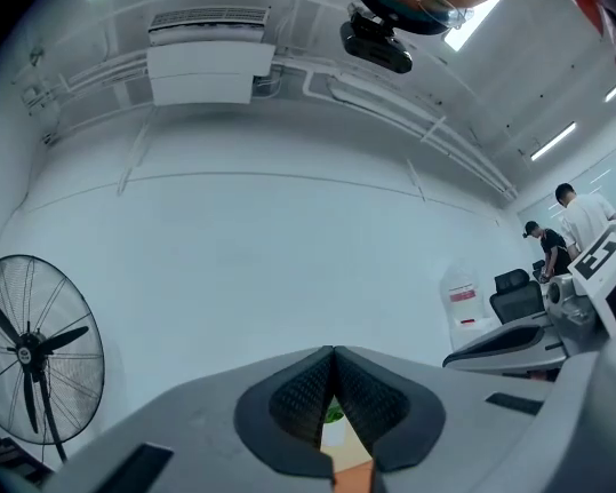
What's the camera's distance to the surface at [465, 301]? About 87.0 centimetres.
What's the camera's distance to the surface at [263, 221]? About 96.3 centimetres.
What's the camera's distance to the surface at [423, 311]? About 95.1 centimetres.
What's the camera's distance to the surface at [200, 126]? About 121.7 centimetres.
